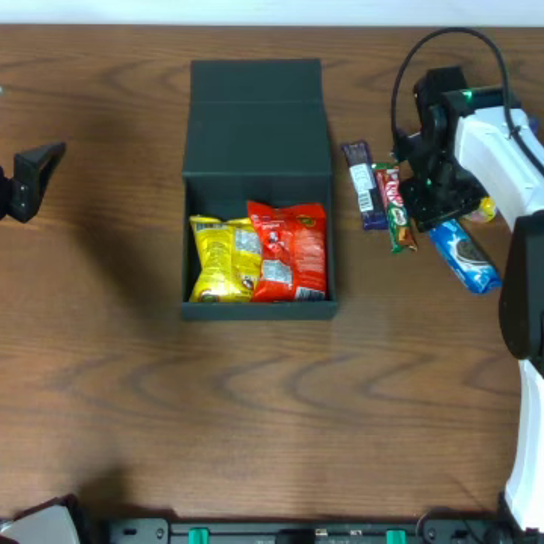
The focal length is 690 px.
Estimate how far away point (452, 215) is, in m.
0.870
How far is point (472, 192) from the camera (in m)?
0.871
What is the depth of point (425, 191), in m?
0.860
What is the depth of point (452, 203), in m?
0.850
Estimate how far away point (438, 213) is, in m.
0.864
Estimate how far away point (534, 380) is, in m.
0.590
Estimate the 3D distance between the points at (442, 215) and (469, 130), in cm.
20.1
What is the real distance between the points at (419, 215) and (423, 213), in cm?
0.6
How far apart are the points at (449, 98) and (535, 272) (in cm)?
24.7
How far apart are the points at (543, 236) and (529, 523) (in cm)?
29.9
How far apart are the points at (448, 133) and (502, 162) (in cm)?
11.1
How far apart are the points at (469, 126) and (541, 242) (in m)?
0.185
